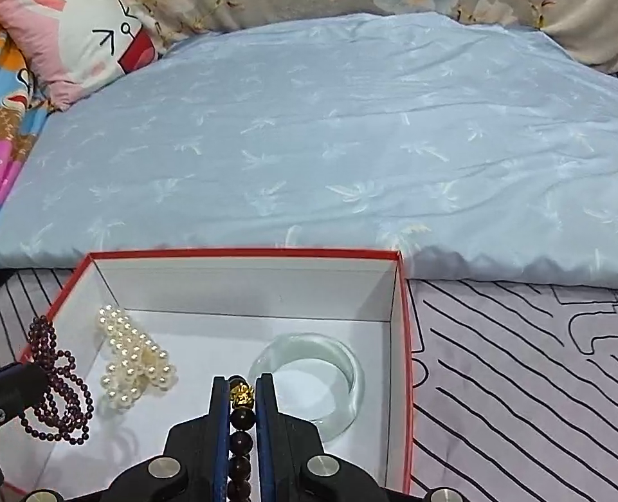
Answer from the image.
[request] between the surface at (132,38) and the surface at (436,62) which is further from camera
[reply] The surface at (132,38).
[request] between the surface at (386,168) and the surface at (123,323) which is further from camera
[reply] The surface at (386,168).
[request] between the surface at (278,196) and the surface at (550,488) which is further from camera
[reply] The surface at (278,196).
